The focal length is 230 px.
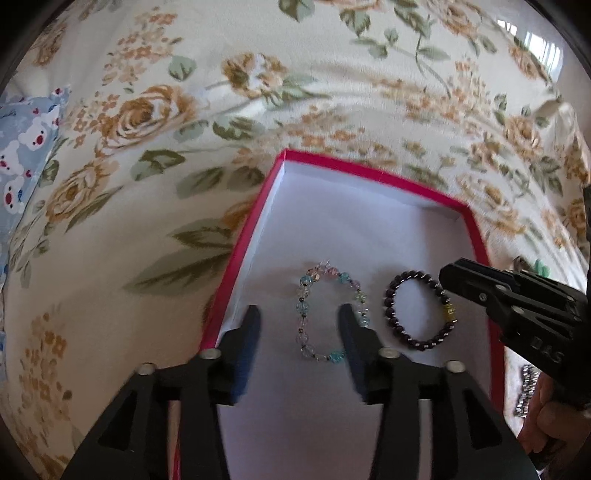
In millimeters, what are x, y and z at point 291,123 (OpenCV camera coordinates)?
(-11, -179, 277)

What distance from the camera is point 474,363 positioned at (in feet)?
0.427

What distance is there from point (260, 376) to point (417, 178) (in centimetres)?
25.7

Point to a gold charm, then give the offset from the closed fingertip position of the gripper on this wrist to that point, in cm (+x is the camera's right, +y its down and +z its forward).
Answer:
[450, 313], offset (12.2, 1.4, 2.0)

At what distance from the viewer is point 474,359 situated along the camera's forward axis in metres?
0.132

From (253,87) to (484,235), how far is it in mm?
378

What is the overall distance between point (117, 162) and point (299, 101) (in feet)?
0.927

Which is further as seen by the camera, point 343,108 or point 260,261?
point 343,108

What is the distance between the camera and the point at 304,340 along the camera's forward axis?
13.5 centimetres

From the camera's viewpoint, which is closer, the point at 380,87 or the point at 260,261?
the point at 260,261

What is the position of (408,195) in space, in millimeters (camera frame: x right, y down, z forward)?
(111, -59, 209)

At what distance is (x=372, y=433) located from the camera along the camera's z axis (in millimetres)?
105

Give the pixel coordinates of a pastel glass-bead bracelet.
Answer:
[314,354]

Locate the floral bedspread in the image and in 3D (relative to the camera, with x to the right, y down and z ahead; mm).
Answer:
(147,122), at (-230, -198, 244)

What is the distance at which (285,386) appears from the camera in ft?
0.391

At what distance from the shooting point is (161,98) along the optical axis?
238mm

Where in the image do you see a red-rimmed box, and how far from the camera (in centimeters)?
(369, 173), 20.1 centimeters

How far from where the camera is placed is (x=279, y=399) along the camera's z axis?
114 mm

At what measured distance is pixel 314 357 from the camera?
0.130 meters

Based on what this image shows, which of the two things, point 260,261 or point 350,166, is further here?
point 350,166

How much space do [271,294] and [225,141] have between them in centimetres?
21.3
